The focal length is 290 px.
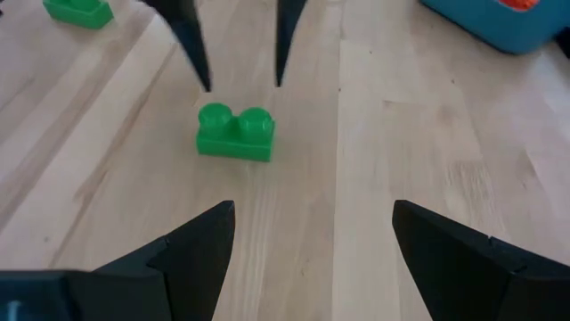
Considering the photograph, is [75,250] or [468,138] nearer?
[75,250]

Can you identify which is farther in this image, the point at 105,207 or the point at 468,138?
the point at 468,138

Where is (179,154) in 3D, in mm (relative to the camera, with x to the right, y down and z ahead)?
(-91, -7, 244)

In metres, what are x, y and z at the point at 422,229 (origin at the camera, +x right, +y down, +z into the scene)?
(0.041, 0.020, 0.086)

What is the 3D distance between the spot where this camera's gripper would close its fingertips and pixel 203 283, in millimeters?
48

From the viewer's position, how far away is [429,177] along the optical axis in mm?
251

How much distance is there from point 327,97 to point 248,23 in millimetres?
154

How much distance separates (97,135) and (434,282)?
0.27 meters

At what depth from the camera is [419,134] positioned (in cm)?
27.9

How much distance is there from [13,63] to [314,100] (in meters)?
0.31

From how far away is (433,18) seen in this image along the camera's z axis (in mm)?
404

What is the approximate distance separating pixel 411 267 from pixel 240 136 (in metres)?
0.17

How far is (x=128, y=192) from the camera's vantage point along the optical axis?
221 mm

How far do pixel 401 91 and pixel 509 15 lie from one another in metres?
0.17

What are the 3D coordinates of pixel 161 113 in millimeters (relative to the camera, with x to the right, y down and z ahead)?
(-116, -45, 268)

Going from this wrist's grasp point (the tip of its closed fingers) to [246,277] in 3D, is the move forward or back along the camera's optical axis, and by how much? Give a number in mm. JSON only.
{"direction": "forward", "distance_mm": 85}

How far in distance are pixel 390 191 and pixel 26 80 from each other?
1.177 feet

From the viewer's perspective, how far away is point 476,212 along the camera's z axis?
0.23 metres

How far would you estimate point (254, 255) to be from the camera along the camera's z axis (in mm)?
202

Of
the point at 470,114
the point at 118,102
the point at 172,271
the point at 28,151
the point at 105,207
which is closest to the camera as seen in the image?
the point at 172,271

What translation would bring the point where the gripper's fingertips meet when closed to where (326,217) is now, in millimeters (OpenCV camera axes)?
(21, 24, 114)

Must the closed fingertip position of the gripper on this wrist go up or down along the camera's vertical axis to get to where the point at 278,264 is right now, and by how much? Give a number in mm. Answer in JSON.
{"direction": "down", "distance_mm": 52}

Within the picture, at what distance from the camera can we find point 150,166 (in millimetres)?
236

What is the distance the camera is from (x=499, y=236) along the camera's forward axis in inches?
8.85

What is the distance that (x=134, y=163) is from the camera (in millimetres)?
236

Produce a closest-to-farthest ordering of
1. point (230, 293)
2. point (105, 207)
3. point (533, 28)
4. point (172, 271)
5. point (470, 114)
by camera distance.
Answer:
point (172, 271), point (230, 293), point (105, 207), point (470, 114), point (533, 28)

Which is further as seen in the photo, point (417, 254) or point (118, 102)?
point (118, 102)
